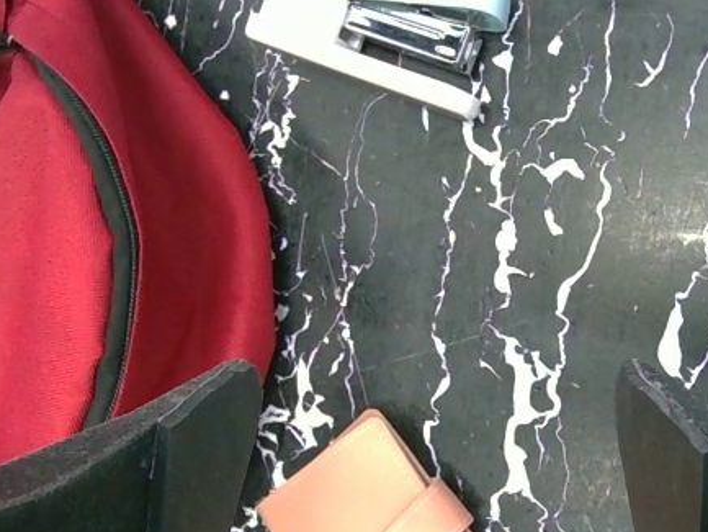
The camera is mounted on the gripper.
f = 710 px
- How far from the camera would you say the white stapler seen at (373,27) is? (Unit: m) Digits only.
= 0.280
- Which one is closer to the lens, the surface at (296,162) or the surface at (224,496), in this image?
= surface at (224,496)
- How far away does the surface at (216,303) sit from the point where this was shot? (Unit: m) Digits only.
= 0.303
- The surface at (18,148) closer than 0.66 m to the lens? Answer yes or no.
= Yes.
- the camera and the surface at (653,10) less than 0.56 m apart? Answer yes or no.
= Yes.
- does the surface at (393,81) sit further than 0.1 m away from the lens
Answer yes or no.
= Yes.
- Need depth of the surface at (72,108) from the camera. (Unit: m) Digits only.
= 0.276
